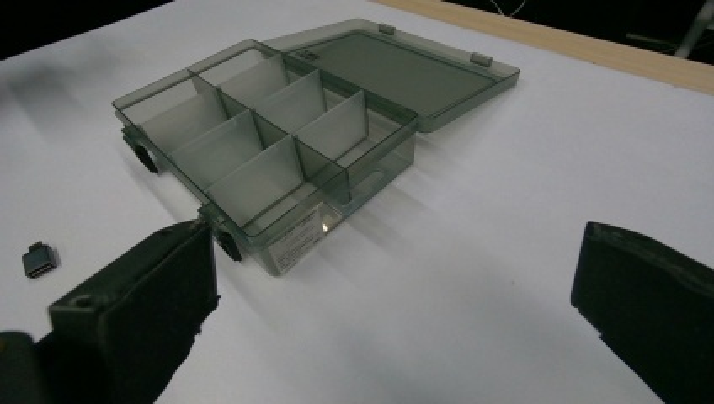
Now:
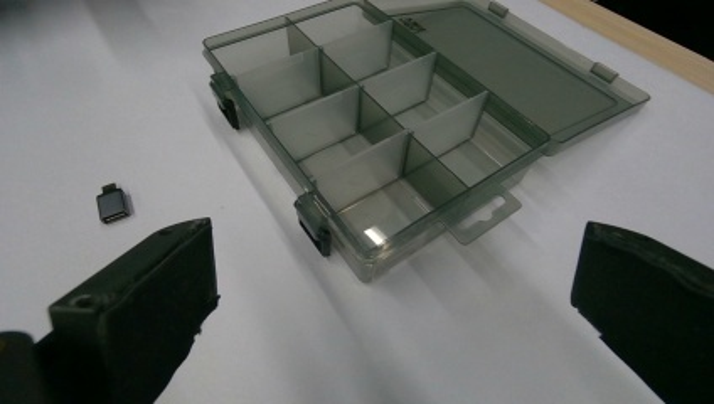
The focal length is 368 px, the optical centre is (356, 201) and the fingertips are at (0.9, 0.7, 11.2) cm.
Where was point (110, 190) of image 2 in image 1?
[36, 247]
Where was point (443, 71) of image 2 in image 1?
[331, 85]
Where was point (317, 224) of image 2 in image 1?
[216, 229]
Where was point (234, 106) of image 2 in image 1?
[147, 152]
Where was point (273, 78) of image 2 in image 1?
[181, 121]
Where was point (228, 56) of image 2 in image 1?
[137, 112]
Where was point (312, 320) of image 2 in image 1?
[228, 319]
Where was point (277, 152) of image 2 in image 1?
[180, 178]
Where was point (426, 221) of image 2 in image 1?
[309, 202]
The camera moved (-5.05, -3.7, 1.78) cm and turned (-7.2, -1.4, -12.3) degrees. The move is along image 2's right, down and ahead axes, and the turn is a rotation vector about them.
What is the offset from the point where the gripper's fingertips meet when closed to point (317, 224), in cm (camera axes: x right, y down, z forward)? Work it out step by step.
Same point in image 1: (216, 229)
Lens distortion: small
Corrected for the turn = (216, 229) rotated by (7.2, 1.4, 12.3) degrees = (228, 154)
Parallax in x = 228 − 317 = -89 px
Pixels from centre = 228 − 356 = -128 px
Depth = (focal length × move right − pixels from centre × move ahead) ÷ parallax = (368 × (-5.05) − (-128) × 1.78) ÷ (-89) = (-1858.4 − (-227.84)) ÷ (-89) = -1630.56 ÷ (-89) = 18.3 cm
Right of the camera = (x − centre x) × depth ÷ focal length = (317 − 356) × 18.3 ÷ 368 = -1.9 cm
Down from the camera = (y − centre y) × depth ÷ focal length = (224 − 201) × 18.3 ÷ 368 = 1.1 cm
From the fingertips = (right, down, depth) − fingertips = (-1.9, 1.1, 18.3) − (0.9, 0.7, 11.2) = (-2.8, 0.4, 7.1) cm
Between the fingers? no
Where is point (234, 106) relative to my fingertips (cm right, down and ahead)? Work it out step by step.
Same point in image 1: (147, 152)
Lens distortion: small
Corrected for the turn = (147, 152) rotated by (7.2, 1.4, 12.3) degrees = (173, 61)
Parallax in x = 173 − 234 = -61 px
Pixels from centre = 173 − 356 = -183 px
Depth = (focal length × move right − pixels from centre × move ahead) ÷ parallax = (368 × (-5.05) − (-183) × 1.78) ÷ (-61) = (-1858.4 − (-325.74)) ÷ (-61) = -1532.66 ÷ (-61) = 25.1 cm
Right of the camera = (x − centre x) × depth ÷ focal length = (234 − 356) × 25.1 ÷ 368 = -8.3 cm
Down from the camera = (y − centre y) × depth ÷ focal length = (106 − 201) × 25.1 ÷ 368 = -6.5 cm
From the fingertips = (right, down, depth) − fingertips = (-8.3, -6.5, 25.1) − (0.9, 0.7, 11.2) = (-9.2, -7.2, 13.9) cm
Between the fingers? no
